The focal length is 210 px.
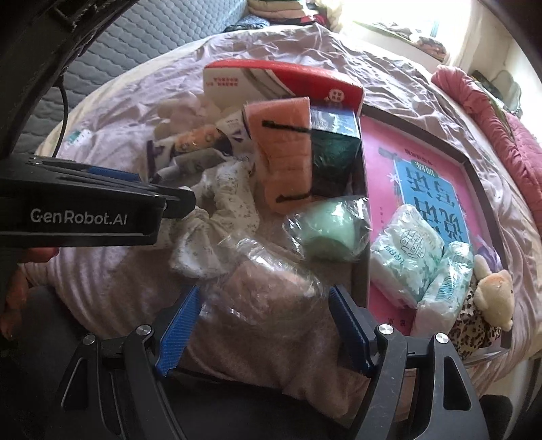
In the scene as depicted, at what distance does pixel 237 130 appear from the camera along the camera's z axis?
178mm

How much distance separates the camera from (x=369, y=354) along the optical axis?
0.06 metres

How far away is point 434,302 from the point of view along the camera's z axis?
0.09m

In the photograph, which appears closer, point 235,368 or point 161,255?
point 235,368

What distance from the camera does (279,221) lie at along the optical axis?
0.17 metres

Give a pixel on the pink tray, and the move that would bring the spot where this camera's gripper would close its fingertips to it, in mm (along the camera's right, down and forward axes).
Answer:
(382, 149), offset (143, -140, 89)

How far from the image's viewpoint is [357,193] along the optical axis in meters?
0.16

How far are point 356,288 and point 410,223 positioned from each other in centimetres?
7.0

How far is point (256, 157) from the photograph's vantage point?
5.88 inches

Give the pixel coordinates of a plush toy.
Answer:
(491, 294)

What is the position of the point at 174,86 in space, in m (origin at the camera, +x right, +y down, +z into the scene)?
(-0.176, -0.275, 0.298)

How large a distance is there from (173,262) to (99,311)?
94mm

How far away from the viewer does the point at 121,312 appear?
0.12 m

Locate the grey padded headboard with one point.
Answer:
(152, 44)

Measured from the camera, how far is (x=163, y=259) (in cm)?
13.8

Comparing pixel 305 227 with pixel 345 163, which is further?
pixel 345 163

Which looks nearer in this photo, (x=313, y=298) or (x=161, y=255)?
(x=313, y=298)

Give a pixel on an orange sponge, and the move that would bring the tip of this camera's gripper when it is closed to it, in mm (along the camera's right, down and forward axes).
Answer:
(284, 149), offset (11, -95, 12)

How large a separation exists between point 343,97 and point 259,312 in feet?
0.68

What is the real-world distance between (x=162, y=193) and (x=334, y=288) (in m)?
0.11

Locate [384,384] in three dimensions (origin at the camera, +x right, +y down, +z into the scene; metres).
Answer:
(0.036, 0.047, 0.044)
